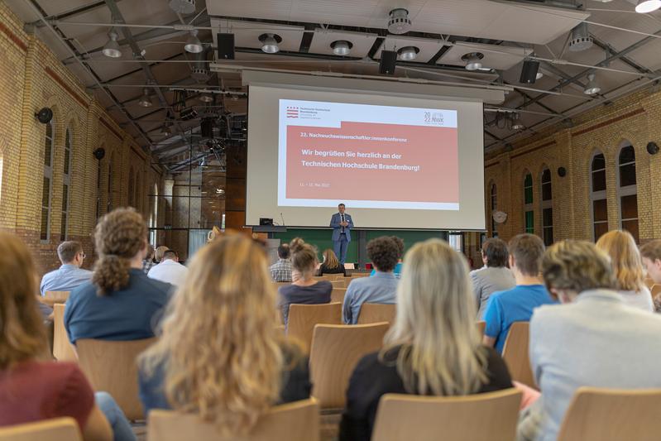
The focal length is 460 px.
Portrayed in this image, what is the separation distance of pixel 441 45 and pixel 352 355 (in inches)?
326

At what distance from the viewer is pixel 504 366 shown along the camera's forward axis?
1.36m

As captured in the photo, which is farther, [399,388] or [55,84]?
[55,84]

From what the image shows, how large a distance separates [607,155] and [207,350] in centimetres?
1372

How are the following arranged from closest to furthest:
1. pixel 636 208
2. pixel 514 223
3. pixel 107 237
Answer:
pixel 107 237
pixel 636 208
pixel 514 223

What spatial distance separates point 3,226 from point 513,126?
40.4 ft

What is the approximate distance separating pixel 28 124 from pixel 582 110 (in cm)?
1317

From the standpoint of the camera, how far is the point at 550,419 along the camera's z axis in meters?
1.40

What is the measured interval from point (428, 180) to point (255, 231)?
3.76m

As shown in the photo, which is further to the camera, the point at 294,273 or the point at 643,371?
the point at 294,273

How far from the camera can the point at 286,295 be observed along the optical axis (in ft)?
10.5

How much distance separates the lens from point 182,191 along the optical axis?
18281 mm

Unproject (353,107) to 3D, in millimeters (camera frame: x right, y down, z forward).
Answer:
(480, -2330, 9625)

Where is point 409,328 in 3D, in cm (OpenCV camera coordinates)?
(23, 31, 134)

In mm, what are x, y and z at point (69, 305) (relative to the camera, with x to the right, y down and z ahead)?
(-1131, 369, 2010)

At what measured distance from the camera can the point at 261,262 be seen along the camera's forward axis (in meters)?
1.16

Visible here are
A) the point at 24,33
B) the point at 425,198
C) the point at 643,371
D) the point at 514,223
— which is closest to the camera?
the point at 643,371

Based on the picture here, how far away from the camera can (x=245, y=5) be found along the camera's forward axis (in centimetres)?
770

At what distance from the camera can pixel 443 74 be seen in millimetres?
10586

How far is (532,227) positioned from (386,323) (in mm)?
14735

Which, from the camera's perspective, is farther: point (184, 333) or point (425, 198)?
point (425, 198)

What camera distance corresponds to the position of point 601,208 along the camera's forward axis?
12.9 m

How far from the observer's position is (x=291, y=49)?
949 centimetres
